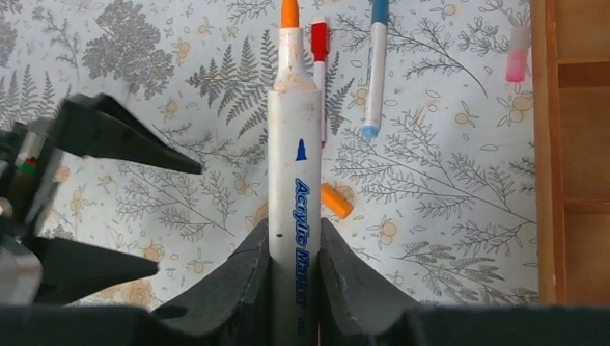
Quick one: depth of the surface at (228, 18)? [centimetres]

Roughly 41.6 centimetres.

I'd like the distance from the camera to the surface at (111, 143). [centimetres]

Roughly 23.0 centimetres.

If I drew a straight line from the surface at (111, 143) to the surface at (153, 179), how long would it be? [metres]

That's roughly 0.181 metres.

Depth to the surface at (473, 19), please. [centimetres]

I'd say 34.4 centimetres.

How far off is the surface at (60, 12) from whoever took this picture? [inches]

Maybe 19.3 inches.

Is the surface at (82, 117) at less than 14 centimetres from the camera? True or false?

False.

